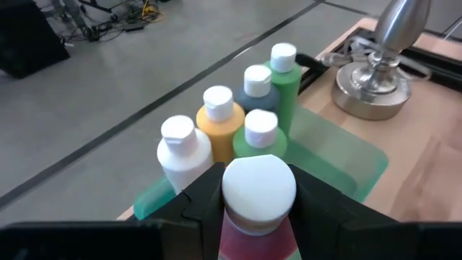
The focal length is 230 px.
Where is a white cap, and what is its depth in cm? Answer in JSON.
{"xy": [284, 50], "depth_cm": 26.6}
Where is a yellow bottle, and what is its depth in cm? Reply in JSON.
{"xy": [220, 116], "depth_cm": 22.5}
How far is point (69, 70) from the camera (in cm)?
206.8
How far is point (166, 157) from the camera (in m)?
0.207
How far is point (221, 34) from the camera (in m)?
2.361
